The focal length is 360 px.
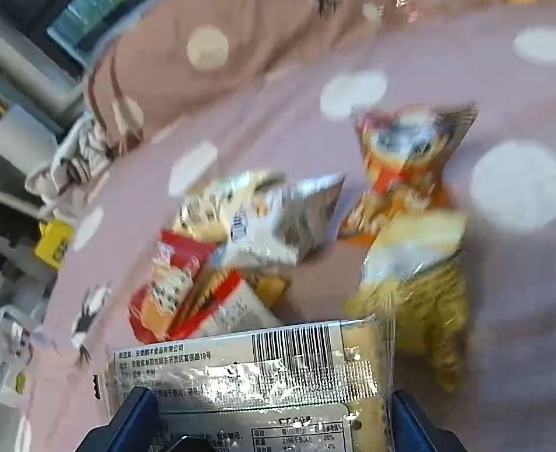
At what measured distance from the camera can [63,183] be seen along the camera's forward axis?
1.928ft

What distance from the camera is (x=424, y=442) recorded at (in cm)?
7.3

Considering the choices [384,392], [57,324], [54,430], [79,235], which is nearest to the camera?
[384,392]

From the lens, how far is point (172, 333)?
0.216 m

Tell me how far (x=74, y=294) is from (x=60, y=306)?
35 mm

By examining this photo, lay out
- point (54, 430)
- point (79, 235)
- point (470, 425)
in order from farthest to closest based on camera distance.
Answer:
point (79, 235) → point (54, 430) → point (470, 425)

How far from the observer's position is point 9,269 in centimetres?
186.6

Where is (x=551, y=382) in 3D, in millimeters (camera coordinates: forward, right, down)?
(113, 121, 61)

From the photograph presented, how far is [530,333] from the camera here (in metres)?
0.132

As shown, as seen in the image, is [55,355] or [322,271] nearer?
[322,271]

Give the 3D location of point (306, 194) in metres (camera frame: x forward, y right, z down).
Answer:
(0.203, 0.016, -0.018)

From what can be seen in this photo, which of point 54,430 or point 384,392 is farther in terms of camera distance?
point 54,430

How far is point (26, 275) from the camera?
184.9cm

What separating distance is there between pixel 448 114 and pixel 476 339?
0.381 ft

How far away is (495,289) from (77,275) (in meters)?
0.449

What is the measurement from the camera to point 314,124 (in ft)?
1.053

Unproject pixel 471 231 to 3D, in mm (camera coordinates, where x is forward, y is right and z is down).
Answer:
(182, 108, -1)

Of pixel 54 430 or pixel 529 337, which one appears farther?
pixel 54 430

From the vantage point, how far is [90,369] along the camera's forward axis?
282mm

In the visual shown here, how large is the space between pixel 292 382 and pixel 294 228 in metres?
0.115

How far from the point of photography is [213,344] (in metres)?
0.107

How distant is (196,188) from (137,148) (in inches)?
10.51

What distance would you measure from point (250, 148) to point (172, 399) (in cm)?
28.0
